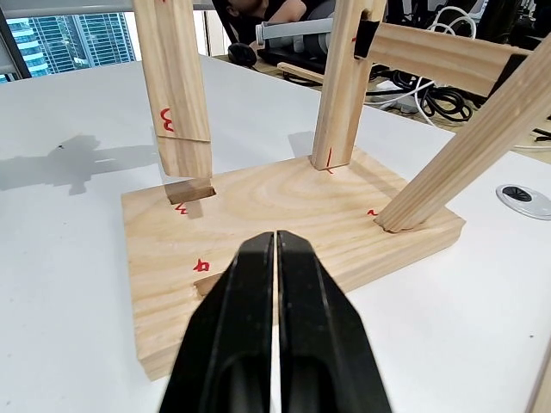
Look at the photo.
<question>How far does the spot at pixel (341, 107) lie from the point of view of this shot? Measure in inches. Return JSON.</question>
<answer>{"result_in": 9.1}</answer>
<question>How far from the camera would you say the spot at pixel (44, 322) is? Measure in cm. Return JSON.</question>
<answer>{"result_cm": 15.2}</answer>
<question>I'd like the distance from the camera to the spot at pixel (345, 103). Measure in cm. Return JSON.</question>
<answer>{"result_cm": 23.0}</answer>
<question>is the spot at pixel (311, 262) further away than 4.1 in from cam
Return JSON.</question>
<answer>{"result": false}</answer>
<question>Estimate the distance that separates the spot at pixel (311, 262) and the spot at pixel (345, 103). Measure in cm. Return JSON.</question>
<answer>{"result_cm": 19.8}</answer>
